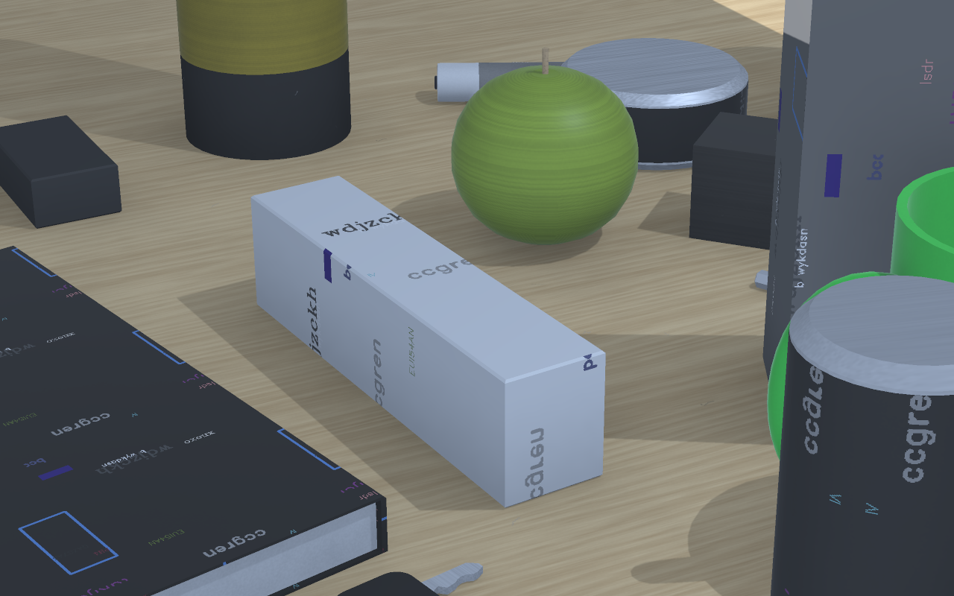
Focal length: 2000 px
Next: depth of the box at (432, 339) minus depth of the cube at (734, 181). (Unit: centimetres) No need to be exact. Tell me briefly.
-15 cm, approximately.

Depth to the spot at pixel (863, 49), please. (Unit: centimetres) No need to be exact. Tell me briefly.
Maybe 60 cm.

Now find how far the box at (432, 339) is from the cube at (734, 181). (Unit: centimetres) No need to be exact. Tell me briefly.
The distance is about 20 cm.

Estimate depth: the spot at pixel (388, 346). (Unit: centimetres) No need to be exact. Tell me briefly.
That's 67 cm.

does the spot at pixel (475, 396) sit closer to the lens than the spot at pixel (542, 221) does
Yes

